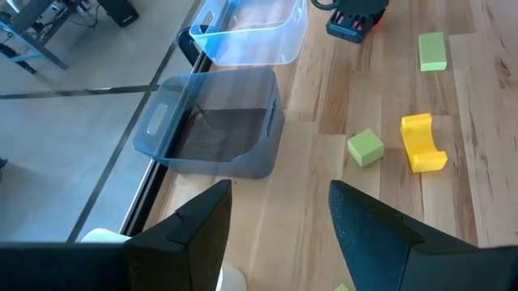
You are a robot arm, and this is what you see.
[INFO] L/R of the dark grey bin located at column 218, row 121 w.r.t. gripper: Left
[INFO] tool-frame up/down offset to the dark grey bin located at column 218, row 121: Down 56 mm
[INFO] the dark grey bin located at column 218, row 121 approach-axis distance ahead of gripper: 342 mm
